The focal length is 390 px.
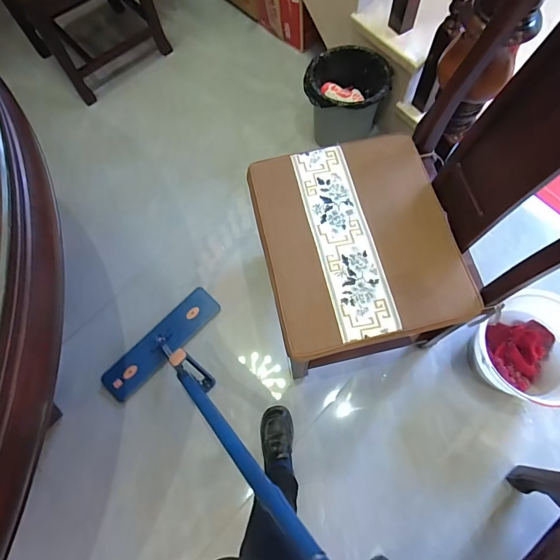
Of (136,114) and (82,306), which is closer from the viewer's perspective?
(82,306)

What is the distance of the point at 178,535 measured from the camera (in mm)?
1003

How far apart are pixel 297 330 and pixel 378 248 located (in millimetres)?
239

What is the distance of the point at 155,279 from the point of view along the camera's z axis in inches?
50.78

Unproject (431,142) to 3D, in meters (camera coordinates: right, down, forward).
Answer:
(0.336, -0.305, 0.854)

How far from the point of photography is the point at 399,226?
2.550 ft

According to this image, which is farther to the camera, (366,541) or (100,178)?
(100,178)

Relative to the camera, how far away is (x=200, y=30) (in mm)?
1790

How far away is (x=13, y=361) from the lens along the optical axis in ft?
1.488

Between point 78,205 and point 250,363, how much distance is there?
34.91 inches

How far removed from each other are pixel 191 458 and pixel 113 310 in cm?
52.0

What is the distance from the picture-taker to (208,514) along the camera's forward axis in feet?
3.441

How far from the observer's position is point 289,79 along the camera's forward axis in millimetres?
1624

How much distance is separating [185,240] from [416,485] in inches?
40.87

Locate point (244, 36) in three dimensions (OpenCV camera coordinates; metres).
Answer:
(-0.165, -1.118, 1.774)

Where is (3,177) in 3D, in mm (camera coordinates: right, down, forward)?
(-360, -133, 503)

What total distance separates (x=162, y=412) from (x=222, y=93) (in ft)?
4.142

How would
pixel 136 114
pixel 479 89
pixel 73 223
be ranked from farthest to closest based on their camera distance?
pixel 136 114 → pixel 73 223 → pixel 479 89

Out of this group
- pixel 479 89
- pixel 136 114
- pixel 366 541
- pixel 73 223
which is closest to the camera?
pixel 479 89

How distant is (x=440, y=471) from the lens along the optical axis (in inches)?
42.82

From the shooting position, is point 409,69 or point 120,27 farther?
point 120,27

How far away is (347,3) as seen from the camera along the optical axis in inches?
48.56

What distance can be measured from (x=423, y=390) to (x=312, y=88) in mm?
1000
